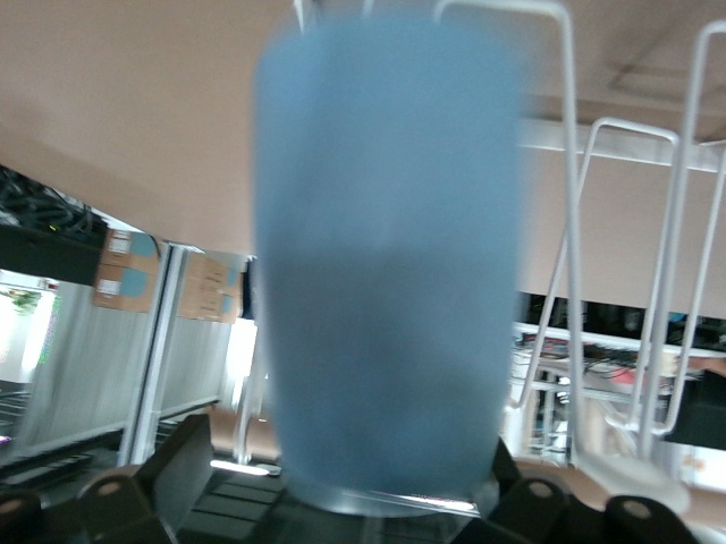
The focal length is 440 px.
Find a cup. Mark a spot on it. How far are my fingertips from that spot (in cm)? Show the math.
Where the fingertips would meet: pixel (338, 442), depth ≈ 16.4 cm
Cup: pixel (386, 261), depth ≈ 10.4 cm
Forward = object depth - fingertip depth = 10.4 - 16.4 = -6.0 cm
Right of the fingertips ≈ 1.5 cm
Down from the fingertips ≈ -6.6 cm
Total distance = √(forward² + right² + down²) = √((-6.0)² + 1.5² + (-6.6)²) = 9.0 cm
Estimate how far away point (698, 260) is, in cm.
44.1
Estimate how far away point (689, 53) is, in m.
0.176
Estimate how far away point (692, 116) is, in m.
0.202
